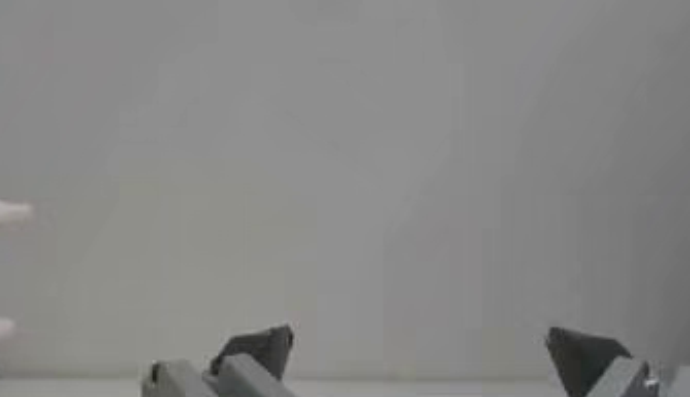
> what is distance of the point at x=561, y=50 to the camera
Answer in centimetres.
It's about 60.6 centimetres away.
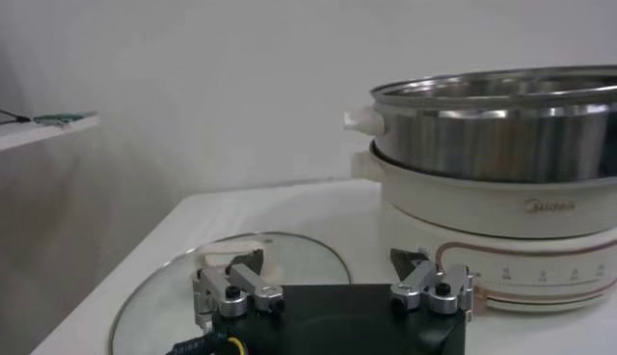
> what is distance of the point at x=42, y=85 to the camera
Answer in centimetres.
It's about 68.1 centimetres away.
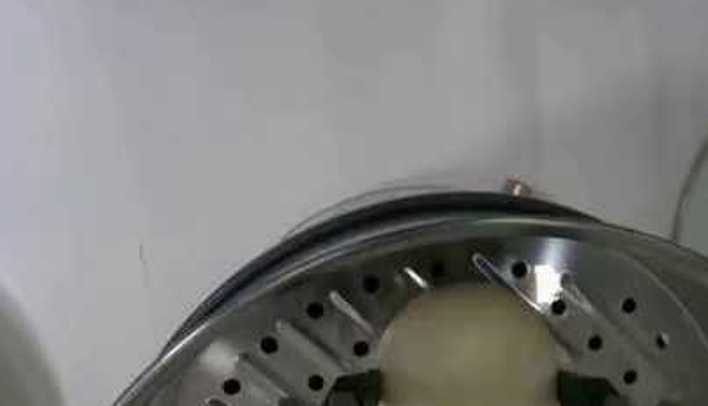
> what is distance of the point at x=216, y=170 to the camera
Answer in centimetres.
It's about 37.4 centimetres away.
